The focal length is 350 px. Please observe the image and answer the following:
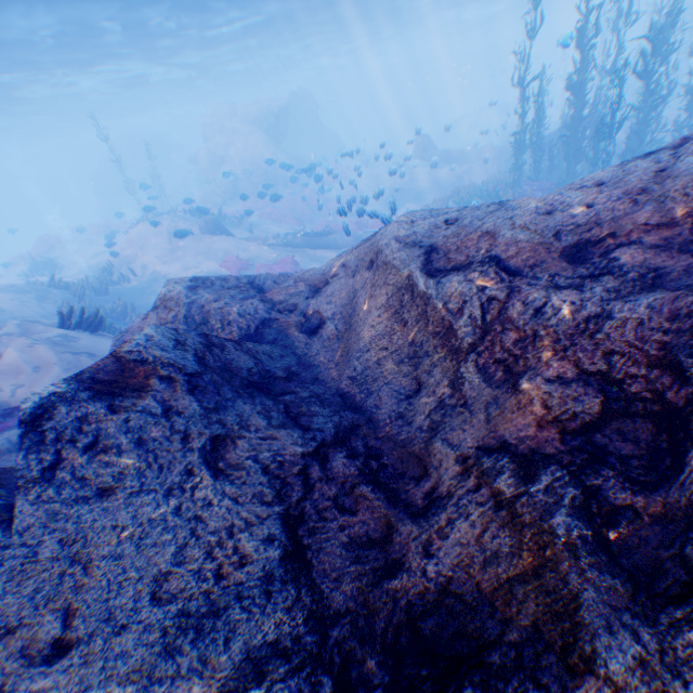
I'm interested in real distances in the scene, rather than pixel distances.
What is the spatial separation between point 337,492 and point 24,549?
92.5 inches

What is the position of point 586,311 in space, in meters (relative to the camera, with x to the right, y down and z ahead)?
(2.04, -0.30, 2.95)

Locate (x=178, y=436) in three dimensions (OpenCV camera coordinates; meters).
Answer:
(-1.53, 0.82, 3.15)

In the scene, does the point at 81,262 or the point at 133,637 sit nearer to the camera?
the point at 133,637

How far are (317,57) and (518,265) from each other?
51.7 metres

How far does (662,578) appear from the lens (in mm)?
1946

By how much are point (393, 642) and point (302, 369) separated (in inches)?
115

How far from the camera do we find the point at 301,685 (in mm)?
2117

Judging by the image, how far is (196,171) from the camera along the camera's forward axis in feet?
126

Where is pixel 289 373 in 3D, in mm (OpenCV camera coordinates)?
(-717, 335, 4371)

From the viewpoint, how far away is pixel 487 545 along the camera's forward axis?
8.25 feet

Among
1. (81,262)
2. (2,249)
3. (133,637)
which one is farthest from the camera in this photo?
(2,249)

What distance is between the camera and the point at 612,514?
235cm

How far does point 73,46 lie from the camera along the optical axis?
68.5 ft

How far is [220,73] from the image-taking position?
123 feet

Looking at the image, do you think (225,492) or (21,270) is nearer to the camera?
(225,492)

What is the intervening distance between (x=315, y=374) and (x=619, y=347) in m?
3.12

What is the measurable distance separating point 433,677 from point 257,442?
215 cm

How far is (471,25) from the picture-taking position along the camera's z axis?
45719mm

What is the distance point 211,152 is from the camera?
107ft

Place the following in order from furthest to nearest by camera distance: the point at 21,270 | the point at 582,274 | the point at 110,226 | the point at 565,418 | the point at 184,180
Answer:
the point at 184,180 → the point at 110,226 → the point at 21,270 → the point at 582,274 → the point at 565,418

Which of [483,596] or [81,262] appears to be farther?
[81,262]

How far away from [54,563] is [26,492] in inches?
23.7
